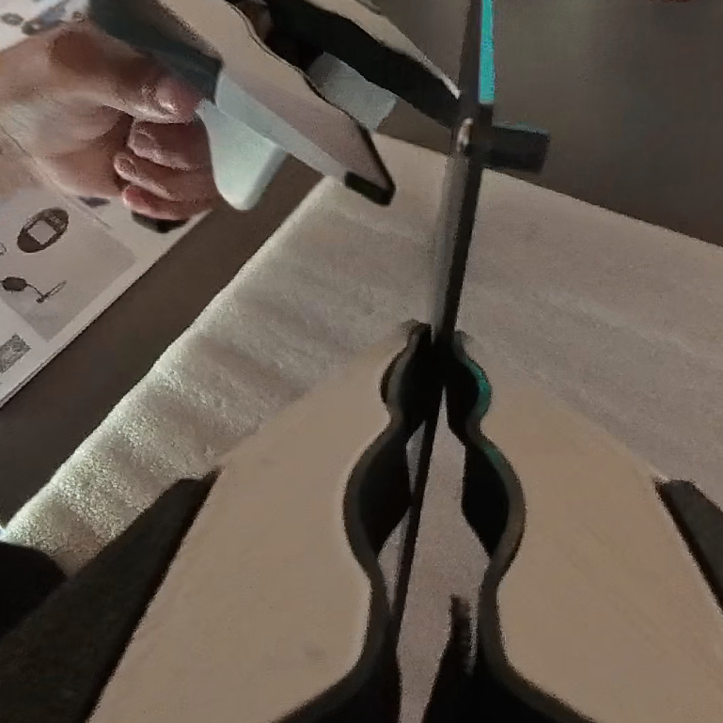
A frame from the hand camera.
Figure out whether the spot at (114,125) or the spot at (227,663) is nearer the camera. spot at (227,663)
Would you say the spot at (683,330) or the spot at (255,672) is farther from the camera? spot at (683,330)
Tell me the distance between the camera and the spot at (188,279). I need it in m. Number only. 0.425
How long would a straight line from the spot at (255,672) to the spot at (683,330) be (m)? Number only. 0.272
